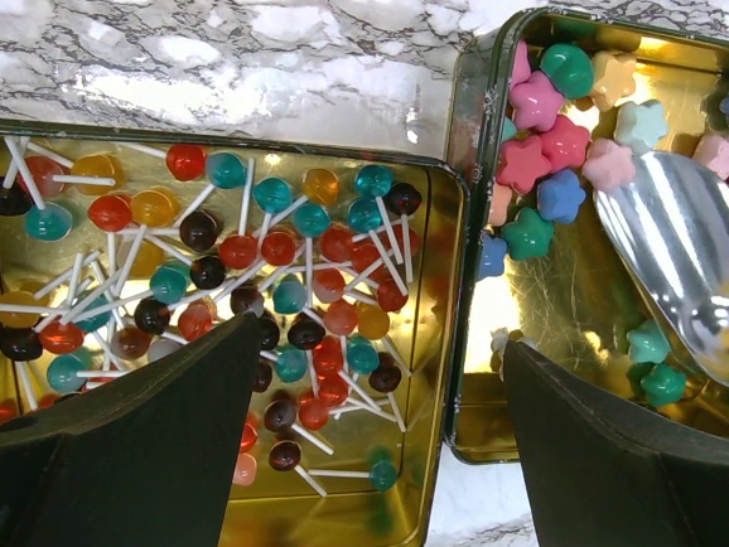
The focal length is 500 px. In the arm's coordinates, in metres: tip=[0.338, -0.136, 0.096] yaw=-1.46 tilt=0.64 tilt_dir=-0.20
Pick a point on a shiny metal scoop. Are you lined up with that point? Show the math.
Shiny metal scoop: pixel (717, 276)
Spot straight below the gripper: (347, 295)
Offset right in the image ≈ 0.157 m
Offset up in the image ≈ 0.007 m
Image right, in the arm's axes = (cos(yaw), sin(yaw)) = (cos(-1.46), sin(-1.46)) = (0.111, -0.994)
Image up, in the arm's axes = (-sin(yaw), cos(yaw)) = (0.994, 0.111)
Move = offset right · image right + offset up · image up = 0.157 · (0.111, -0.994) + 0.007 · (0.994, 0.111) = (0.024, -0.155) m
New position = tip + move = (0.338, -0.136) + (0.024, -0.155) = (0.362, -0.291) m
Distance to move = √(0.024² + (-0.155)²) = 0.157 m
Lined up (within 0.02 m)? 0.157 ≥ 0.02, so no
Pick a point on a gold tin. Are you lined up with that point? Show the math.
Gold tin: pixel (574, 301)
Spot straight below the gripper: (347, 295)
Offset right in the image ≈ 0.113 m
Offset up in the image ≈ -0.013 m
Image right, in the arm's axes = (cos(yaw), sin(yaw)) = (cos(-1.46), sin(-1.46)) = (0.111, -0.994)
Image up, in the arm's axes = (-sin(yaw), cos(yaw)) = (0.994, 0.111)
Move = offset right · image right + offset up · image up = 0.113 · (0.111, -0.994) + (-0.013) · (0.994, 0.111) = (0.000, -0.114) m
New position = tip + move = (0.338, -0.136) + (0.000, -0.114) = (0.338, -0.250) m
Distance to move = √(0.000² + (-0.114)²) = 0.114 m
Lined up (within 0.02 m)? 0.114 ≥ 0.02, so no
